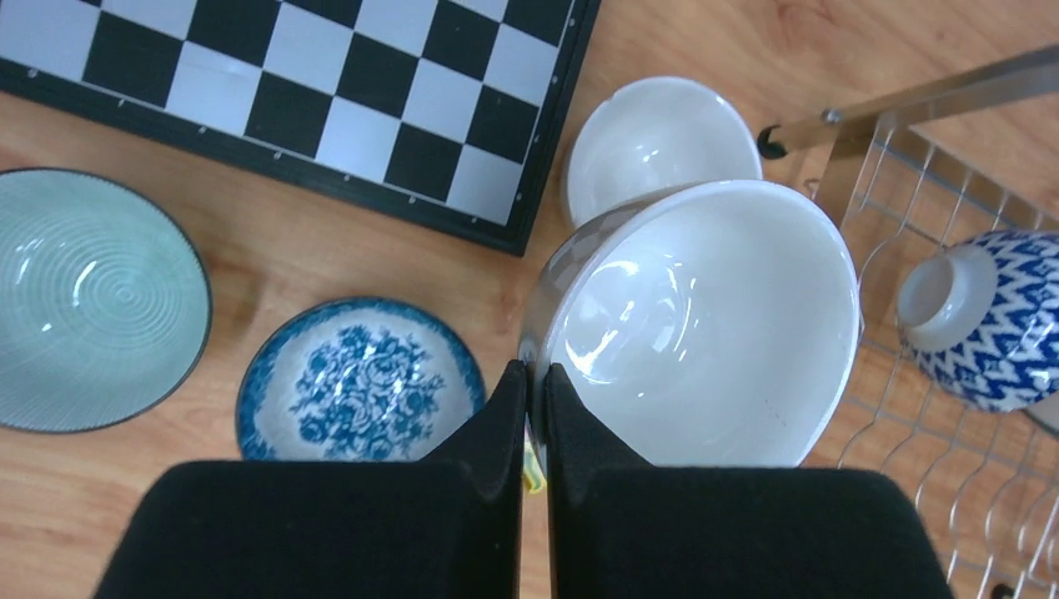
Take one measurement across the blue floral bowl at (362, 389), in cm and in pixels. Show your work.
Physical size ≈ 11.1 cm
Edges: (244, 378), (481, 378)
Size in the image = 481 - 244 = 237 px
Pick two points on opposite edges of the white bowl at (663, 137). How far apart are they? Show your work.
Physical size ≈ 9.9 cm
Edges: (569, 164), (741, 118)
Size in the image = sqrt((741 - 569)^2 + (164 - 118)^2) = 178 px
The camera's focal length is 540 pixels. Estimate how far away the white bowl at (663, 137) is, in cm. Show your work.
Depth = focal length * physical size / size in the image = 540 * 9.9 / 178 = 30.0 cm
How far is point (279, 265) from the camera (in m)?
0.298
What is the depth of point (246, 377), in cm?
24.6
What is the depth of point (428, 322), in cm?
27.2
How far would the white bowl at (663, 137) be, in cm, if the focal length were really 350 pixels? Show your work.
Depth = focal length * physical size / size in the image = 350 * 9.9 / 178 = 19.5 cm
